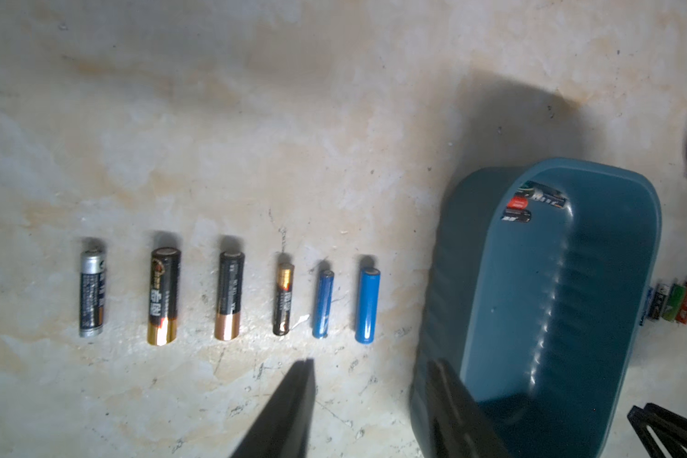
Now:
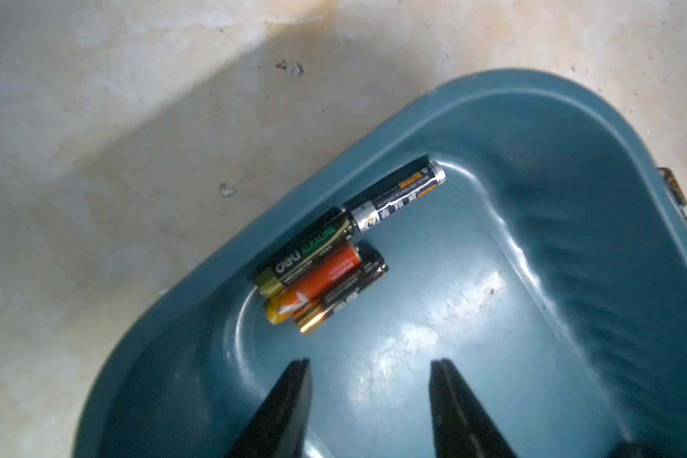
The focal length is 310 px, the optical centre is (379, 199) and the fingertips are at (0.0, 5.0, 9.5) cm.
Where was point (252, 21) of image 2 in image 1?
[554, 82]
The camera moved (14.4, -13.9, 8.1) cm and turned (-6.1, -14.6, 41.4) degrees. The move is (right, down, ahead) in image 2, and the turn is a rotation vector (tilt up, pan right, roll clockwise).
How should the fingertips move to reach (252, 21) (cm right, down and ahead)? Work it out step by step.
Same point in image 1: (554, 82)
Lens distortion: small
With the camera's turn undone = (554, 82) rotated by (6.1, 14.6, -41.4) degrees = (513, -117)
Shift in x = 513 - 252 = 261 px
Pixels from centre = 513 - 379 = 134 px
Depth = (focal length * move right - pixels from centre * move ahead) / shift = (310 * 14.4 - 134 * 8.1) / 261 = (4464 - 1085.4) / 261 = 3378.6 / 261 = 12.9 cm
Right of the camera ~ -5.3 cm
Down from the camera ~ -6.9 cm
From the fingertips = (right, down, depth) - fingertips = (-5.3, -6.9, 12.9) - (0.0, 5.0, 9.5) = (-5.3, -11.9, 3.4) cm
Between the fingers? no
